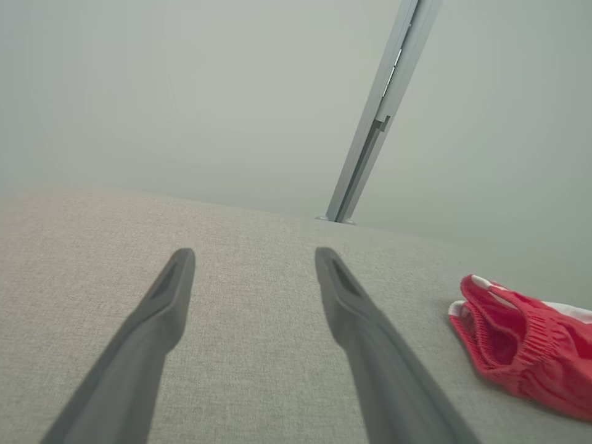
Query: Which of the spot at pixel (31, 317) or the spot at pixel (150, 60) is the shorter distance from the camera? Reply in plain English.
Result: The spot at pixel (31, 317) is the nearer one.
